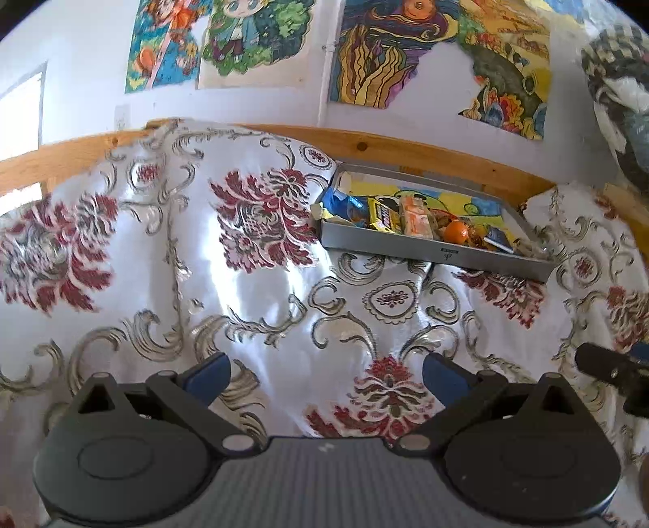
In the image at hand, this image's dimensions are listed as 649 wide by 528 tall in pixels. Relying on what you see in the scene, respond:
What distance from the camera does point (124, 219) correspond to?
285 mm

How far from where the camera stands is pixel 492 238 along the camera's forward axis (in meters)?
0.369

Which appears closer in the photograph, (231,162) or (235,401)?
(235,401)

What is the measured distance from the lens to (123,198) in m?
0.295

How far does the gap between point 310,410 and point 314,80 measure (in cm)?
62.3

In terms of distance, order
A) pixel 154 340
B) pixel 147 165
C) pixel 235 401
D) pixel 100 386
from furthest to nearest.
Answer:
1. pixel 147 165
2. pixel 154 340
3. pixel 235 401
4. pixel 100 386

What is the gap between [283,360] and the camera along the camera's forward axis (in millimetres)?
260

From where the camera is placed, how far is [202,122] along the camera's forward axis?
0.421 metres

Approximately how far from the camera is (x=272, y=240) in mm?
351

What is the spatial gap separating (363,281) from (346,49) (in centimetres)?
51.4

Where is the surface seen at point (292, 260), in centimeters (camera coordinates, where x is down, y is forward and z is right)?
(-2.6, 35.7, -4.2)

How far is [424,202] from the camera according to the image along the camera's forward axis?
1.746 feet

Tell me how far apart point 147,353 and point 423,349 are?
10.25 inches

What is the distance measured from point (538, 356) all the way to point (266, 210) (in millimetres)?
389

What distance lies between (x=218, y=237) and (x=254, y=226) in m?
0.062

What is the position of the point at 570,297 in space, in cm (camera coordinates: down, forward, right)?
(2.2, 32.6, 34.8)

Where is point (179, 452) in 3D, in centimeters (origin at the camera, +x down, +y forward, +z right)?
(3.6, 5.1, -3.1)

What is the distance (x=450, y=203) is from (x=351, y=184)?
198 mm

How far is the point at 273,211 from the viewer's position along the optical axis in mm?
375

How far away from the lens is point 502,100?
51.6 cm

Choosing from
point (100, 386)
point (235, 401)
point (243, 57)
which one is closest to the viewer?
point (100, 386)

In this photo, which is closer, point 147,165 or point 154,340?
point 154,340
